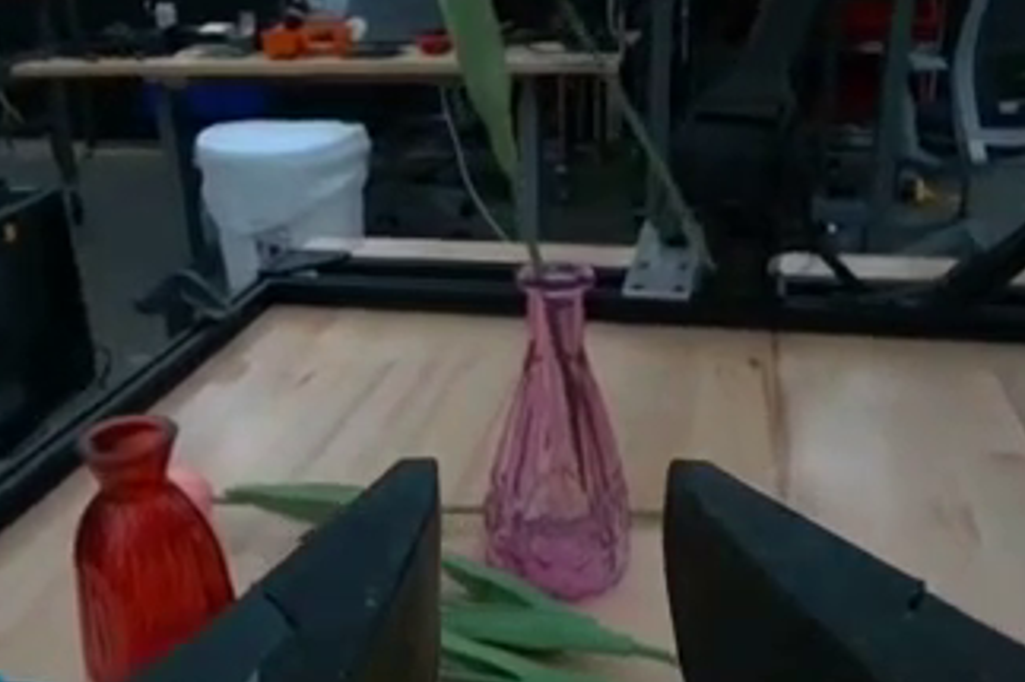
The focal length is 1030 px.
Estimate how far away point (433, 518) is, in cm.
9.6
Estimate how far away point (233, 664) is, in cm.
6.3
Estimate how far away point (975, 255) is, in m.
0.710
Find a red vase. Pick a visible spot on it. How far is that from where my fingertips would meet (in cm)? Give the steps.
Where the fingertips would meet: pixel (568, 515), depth: about 11.0 cm
Red vase: pixel (144, 550), depth: about 39.0 cm
Ahead = object depth - fingertip depth = 39.0 - 11.0 = 28.0 cm
Right of the fingertips: about -13.5 cm
Down from the fingertips: about 6.3 cm
Straight-line distance = sqrt(ahead^2 + right^2 + down^2) = sqrt(28.0^2 + (-13.5)^2 + 6.3^2) = 31.7 cm
